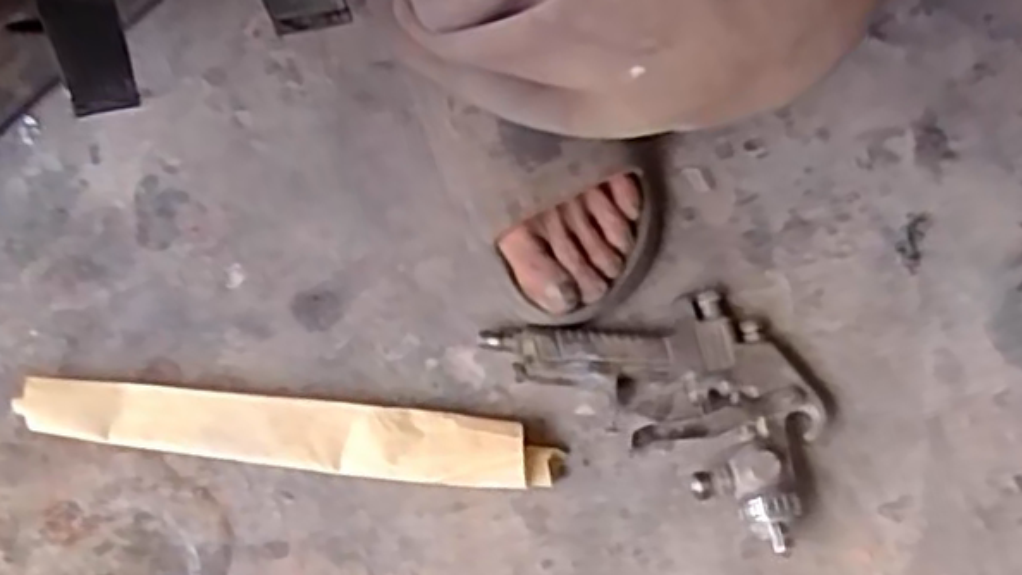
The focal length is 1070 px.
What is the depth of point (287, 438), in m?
0.581
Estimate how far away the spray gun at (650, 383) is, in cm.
60.1
